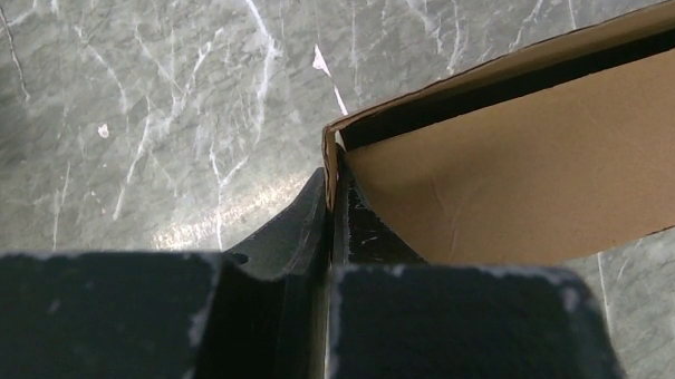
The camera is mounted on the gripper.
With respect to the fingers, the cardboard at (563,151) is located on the right.
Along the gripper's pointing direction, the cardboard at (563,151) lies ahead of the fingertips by 16 mm.
